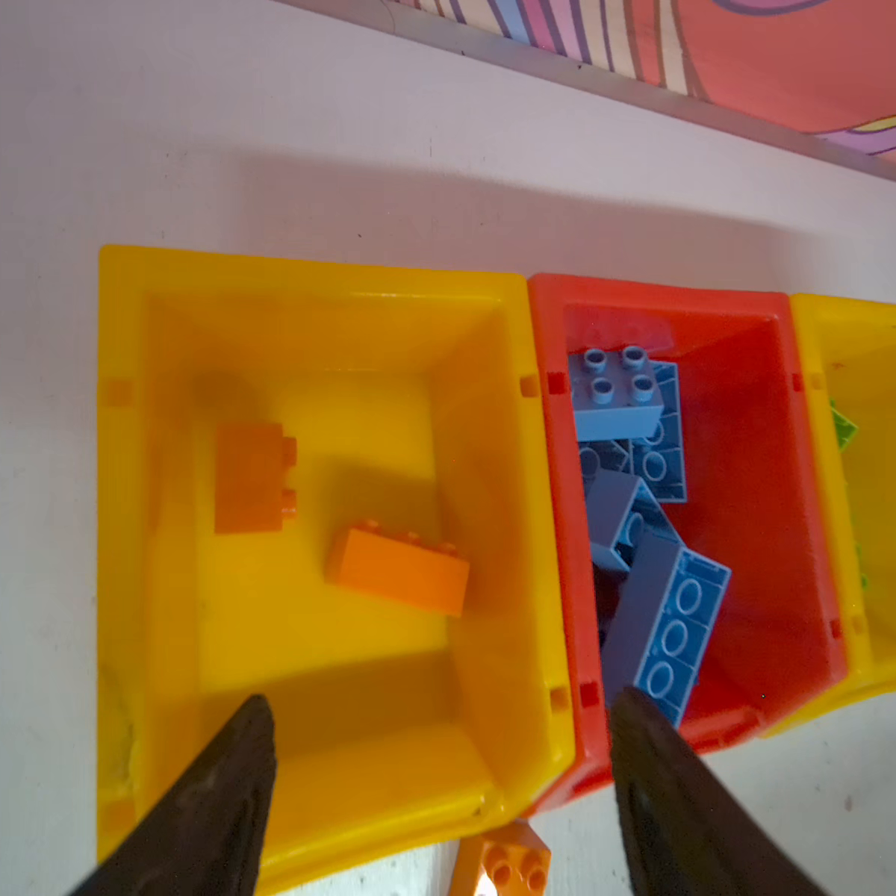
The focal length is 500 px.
If a printer prints this photo starting from its top edge, which of the small orange lego near column 503, row 853 or the orange lego brick near column 379, row 564 gets printed first?
the orange lego brick
If you scatter-plot the objects' pixel coordinates on matplotlib's default y-up axes without inverting them, which of the small orange lego near column 503, row 853 or the orange lego brick near column 379, row 564 is plotted higher?
the small orange lego
